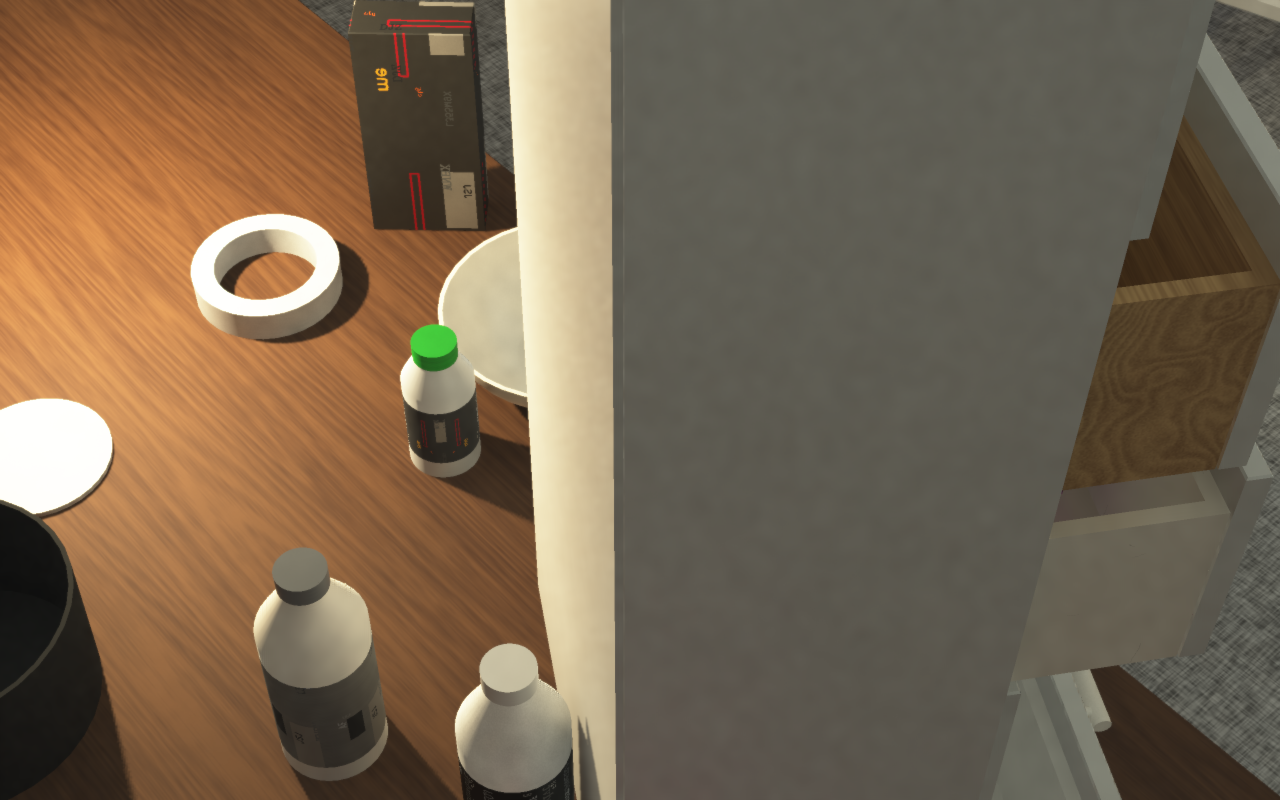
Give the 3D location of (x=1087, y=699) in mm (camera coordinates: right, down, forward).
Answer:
(257, 172, 1085)

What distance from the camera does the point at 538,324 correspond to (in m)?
0.941

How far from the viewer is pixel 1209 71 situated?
28.55 inches

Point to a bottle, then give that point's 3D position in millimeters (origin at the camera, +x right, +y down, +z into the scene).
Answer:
(514,733), at (-65, 174, 984)

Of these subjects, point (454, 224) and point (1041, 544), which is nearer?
point (1041, 544)

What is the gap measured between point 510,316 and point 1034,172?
80.8cm

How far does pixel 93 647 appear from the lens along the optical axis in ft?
3.794

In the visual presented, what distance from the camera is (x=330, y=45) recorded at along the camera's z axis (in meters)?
1.609

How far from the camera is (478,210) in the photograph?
1438 mm

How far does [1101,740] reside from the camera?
3.781 feet

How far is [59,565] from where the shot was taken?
115.7cm

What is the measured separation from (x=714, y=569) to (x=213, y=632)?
0.564 meters

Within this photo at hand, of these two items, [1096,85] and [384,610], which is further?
[384,610]

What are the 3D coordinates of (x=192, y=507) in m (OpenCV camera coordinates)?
(-0.301, 0.072, 1.270)

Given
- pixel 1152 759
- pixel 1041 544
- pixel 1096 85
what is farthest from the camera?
pixel 1152 759

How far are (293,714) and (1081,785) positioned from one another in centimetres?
44.0

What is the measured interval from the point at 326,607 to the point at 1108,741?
48.1 centimetres

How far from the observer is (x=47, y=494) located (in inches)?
50.07
